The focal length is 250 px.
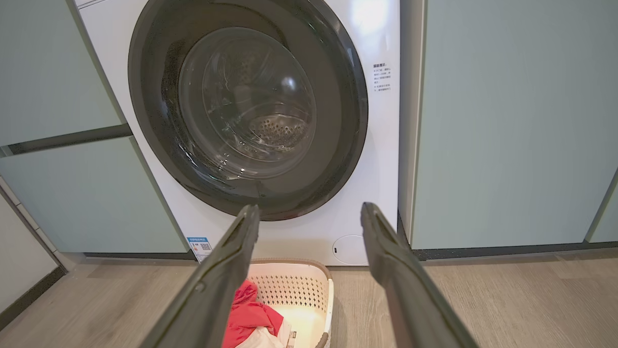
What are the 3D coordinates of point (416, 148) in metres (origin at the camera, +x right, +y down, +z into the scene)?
(0.222, -0.053, 0.513)

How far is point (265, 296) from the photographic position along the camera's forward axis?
0.64m

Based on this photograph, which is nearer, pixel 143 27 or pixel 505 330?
pixel 143 27

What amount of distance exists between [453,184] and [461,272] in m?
0.28

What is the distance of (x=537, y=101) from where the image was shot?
0.45 metres

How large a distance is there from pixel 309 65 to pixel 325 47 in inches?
1.70

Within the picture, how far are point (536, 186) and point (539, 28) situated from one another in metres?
0.32

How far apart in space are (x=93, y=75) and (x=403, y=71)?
0.66 meters

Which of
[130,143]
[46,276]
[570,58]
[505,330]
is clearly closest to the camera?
[570,58]

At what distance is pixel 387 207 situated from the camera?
588mm

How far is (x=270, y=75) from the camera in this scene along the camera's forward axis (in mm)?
480

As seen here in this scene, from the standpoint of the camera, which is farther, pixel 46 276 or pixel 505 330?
pixel 46 276

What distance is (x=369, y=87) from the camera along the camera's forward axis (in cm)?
46.0

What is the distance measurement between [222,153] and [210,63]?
0.20 metres

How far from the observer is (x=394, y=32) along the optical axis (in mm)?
412

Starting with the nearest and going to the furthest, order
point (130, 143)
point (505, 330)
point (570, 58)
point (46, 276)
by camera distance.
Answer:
1. point (570, 58)
2. point (505, 330)
3. point (130, 143)
4. point (46, 276)

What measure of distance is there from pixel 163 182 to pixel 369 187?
0.53 meters

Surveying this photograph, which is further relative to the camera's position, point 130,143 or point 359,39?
point 130,143

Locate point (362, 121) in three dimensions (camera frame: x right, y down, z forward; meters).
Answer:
(0.096, -0.094, 0.444)

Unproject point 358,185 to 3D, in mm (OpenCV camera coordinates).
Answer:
(112, 28, 568)

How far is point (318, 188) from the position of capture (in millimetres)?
534

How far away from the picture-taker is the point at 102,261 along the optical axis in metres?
0.96

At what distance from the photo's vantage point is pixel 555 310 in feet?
1.74
